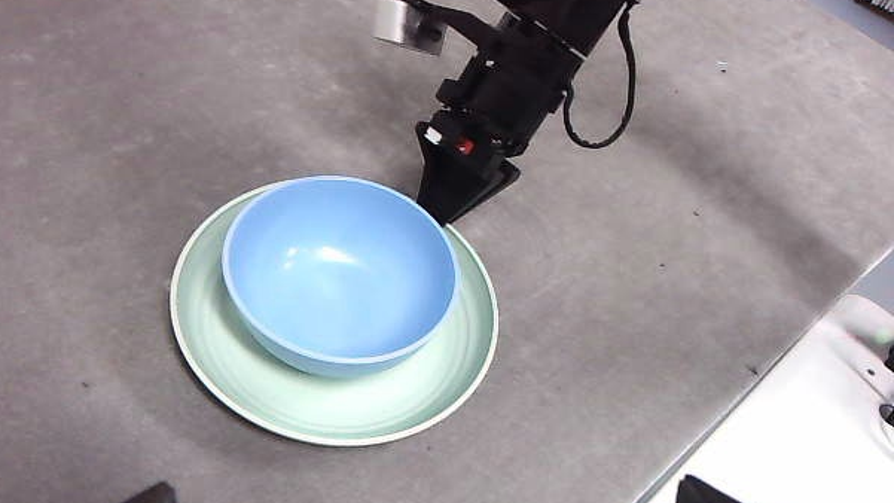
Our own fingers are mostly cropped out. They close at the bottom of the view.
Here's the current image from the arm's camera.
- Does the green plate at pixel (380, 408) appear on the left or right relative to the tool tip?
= left
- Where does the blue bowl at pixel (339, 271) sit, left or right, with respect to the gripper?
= left
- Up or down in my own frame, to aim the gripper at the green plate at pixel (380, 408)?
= down
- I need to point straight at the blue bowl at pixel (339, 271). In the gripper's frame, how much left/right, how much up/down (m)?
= left: 0.061, down: 0.047
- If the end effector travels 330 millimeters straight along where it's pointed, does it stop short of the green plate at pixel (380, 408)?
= No.
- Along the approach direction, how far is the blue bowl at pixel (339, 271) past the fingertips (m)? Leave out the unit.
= 0.334
